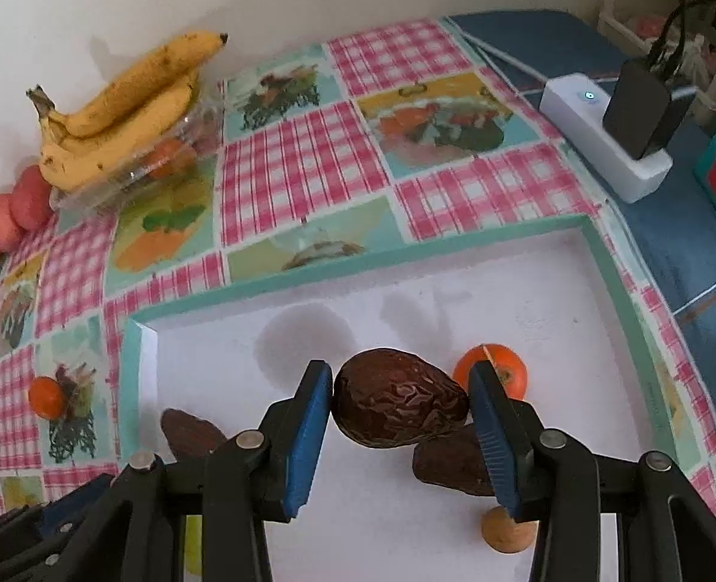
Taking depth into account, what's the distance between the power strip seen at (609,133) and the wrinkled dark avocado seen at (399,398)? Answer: about 9.0 inches
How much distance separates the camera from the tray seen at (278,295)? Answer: about 8.2 inches
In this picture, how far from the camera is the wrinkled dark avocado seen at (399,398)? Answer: about 4.2 inches
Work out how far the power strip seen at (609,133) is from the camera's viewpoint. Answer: about 7.6 inches
